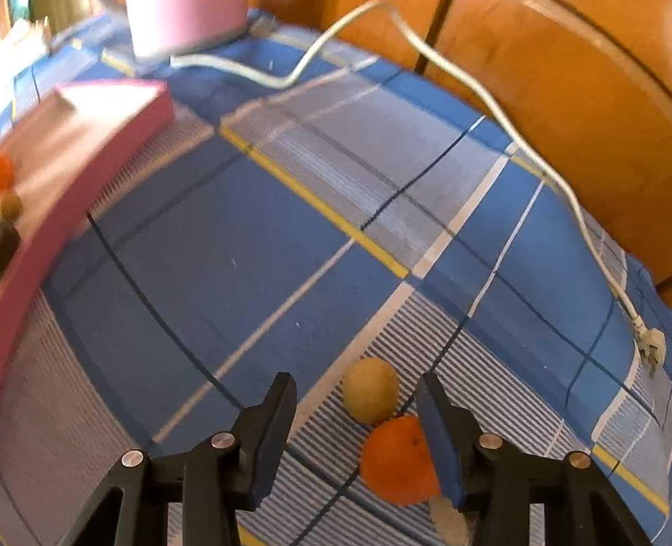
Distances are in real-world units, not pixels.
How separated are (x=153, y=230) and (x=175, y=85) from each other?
0.559ft

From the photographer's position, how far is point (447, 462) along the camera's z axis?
66 mm

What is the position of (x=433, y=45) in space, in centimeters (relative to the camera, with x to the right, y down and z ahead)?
(10.0, -25.0, 26.6)

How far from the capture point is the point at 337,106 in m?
0.233

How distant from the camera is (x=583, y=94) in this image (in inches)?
7.47

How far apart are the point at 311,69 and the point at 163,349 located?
0.269 metres

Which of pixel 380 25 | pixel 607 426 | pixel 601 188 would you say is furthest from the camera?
pixel 380 25

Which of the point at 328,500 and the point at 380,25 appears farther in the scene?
the point at 380,25

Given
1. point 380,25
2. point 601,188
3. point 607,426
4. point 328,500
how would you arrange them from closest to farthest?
point 328,500 → point 607,426 → point 601,188 → point 380,25

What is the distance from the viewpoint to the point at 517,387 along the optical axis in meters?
0.149

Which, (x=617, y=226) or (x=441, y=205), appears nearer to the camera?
(x=441, y=205)

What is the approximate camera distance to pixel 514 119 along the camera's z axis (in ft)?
0.853

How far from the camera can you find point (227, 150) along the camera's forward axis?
0.631 ft

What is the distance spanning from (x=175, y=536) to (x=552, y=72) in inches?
16.84

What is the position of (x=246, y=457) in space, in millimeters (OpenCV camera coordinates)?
(-23, 45, 66)

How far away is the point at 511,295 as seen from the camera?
0.177 m

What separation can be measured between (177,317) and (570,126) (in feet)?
1.172

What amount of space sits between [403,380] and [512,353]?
72mm

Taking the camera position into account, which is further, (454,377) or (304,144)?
(304,144)

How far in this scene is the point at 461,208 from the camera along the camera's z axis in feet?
0.662

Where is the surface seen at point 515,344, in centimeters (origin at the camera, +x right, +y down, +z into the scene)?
(10.6, 4.1, 16.2)

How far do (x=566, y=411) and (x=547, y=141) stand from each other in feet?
0.845

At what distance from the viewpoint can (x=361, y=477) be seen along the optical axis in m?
0.120
